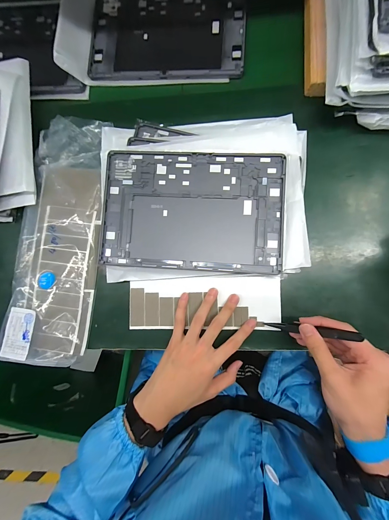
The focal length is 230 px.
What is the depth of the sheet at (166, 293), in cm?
34.2
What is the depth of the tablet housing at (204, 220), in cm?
33.4
